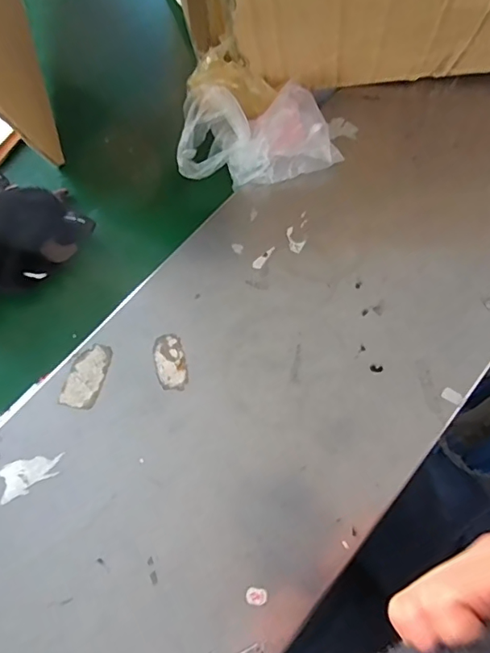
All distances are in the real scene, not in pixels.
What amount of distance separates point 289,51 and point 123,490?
0.34m

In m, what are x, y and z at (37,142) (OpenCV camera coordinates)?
(-0.179, -0.158, 0.425)

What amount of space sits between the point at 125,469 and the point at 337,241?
0.765 feet

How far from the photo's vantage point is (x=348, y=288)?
380 mm

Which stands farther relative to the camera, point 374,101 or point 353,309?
point 374,101

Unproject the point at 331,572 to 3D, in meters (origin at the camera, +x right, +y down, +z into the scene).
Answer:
(0.055, 0.155, 0.311)

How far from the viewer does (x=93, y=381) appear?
0.36 m

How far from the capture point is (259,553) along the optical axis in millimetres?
317

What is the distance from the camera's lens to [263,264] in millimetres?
390

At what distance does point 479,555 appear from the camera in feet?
0.65

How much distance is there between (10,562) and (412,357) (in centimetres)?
30.3

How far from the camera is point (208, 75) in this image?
39.1cm

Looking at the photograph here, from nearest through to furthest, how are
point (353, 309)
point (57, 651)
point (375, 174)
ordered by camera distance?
1. point (57, 651)
2. point (353, 309)
3. point (375, 174)

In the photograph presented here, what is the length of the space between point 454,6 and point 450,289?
7.54 inches

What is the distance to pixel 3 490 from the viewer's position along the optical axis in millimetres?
334

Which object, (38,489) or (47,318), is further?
(47,318)

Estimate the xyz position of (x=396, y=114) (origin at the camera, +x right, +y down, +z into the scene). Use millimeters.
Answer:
(135, -188, 440)

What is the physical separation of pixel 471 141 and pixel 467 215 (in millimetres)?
76

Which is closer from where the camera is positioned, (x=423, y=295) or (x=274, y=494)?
(x=274, y=494)

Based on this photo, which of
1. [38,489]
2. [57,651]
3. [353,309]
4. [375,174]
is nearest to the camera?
[57,651]

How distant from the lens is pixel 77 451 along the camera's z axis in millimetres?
343

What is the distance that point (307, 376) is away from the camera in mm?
355

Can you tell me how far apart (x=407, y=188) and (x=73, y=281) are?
0.30 meters
